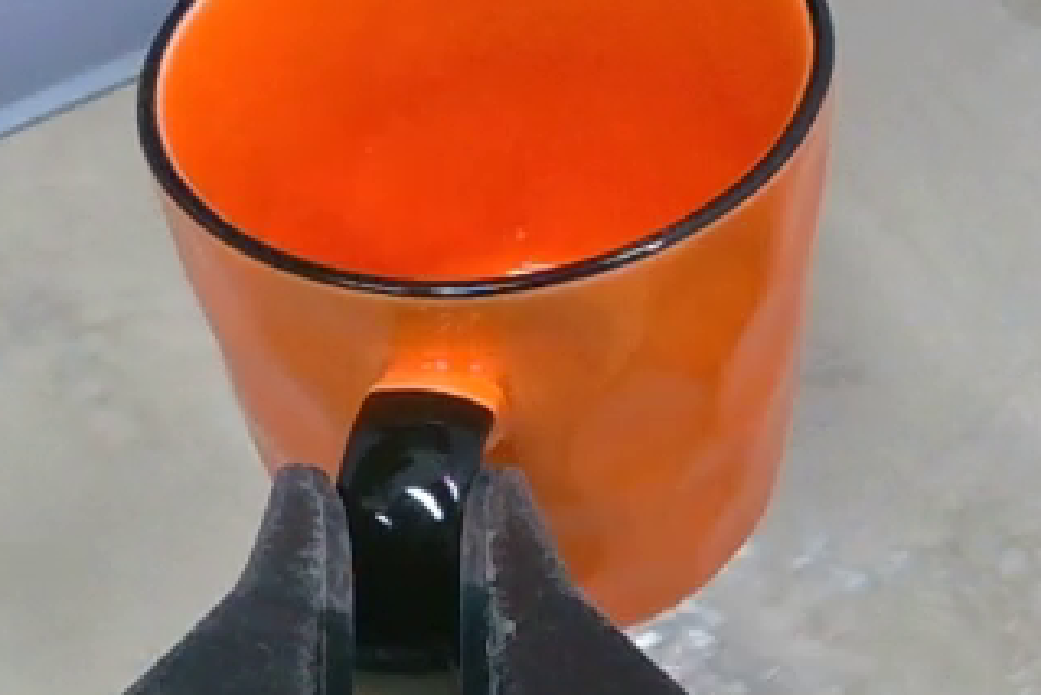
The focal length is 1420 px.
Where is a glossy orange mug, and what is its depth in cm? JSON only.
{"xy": [491, 79], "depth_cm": 22.7}
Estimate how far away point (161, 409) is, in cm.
39.0
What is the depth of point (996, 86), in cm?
45.2
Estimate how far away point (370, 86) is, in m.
0.221
